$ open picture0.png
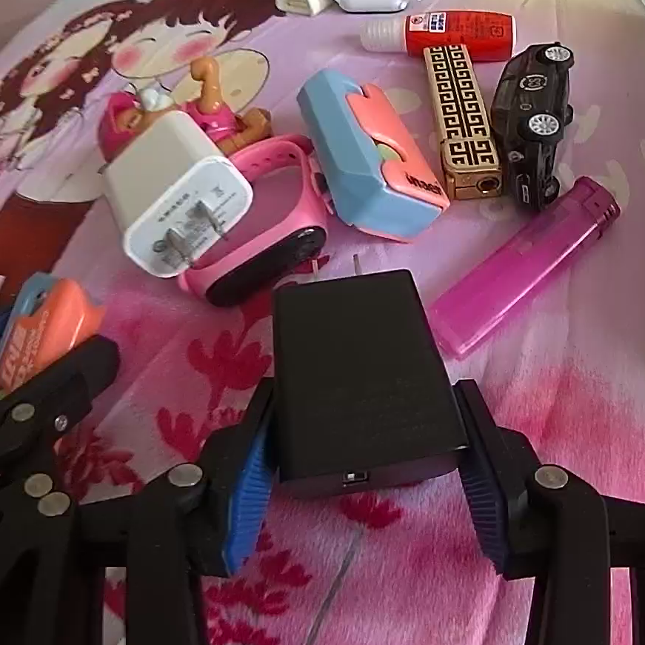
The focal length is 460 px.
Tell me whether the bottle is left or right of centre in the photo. right
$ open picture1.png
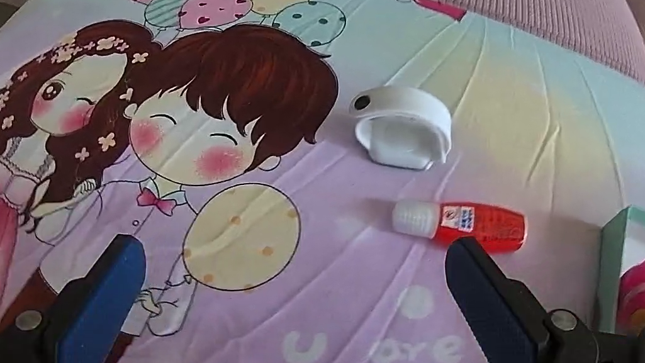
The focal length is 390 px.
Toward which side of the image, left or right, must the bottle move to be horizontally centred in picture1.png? left
